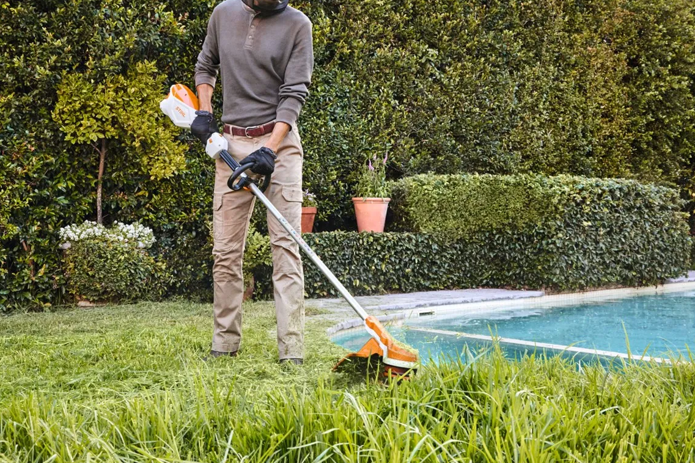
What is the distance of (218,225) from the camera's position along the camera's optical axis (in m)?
3.74

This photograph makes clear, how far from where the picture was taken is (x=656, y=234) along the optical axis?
907 centimetres

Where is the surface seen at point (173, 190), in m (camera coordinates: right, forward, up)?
(-1.68, 6.37, 0.39)

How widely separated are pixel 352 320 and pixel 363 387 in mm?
3020

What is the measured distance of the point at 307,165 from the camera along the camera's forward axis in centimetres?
759

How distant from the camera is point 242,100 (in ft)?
12.1

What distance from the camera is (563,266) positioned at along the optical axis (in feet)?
26.1

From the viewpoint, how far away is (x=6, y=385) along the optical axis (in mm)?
2920

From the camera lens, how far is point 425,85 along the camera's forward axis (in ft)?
28.2

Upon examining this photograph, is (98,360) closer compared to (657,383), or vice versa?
(657,383)

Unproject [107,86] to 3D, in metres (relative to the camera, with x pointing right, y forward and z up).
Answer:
(-2.10, 5.72, 1.27)

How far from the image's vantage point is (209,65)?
3926mm

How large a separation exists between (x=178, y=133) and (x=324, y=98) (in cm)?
212

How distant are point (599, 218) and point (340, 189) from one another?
3099 mm

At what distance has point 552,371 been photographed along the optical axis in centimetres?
267

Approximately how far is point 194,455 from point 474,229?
21.4 feet

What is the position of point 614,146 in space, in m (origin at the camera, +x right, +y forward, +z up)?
(4.17, 10.95, 1.34)

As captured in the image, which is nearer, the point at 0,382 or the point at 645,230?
the point at 0,382

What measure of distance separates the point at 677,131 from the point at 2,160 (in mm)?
10447

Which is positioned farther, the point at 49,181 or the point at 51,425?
the point at 49,181

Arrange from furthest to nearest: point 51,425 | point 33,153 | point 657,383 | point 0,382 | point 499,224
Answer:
point 499,224
point 33,153
point 0,382
point 657,383
point 51,425

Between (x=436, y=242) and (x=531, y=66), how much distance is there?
3.54 meters

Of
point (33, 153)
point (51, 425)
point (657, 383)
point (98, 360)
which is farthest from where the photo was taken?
point (33, 153)
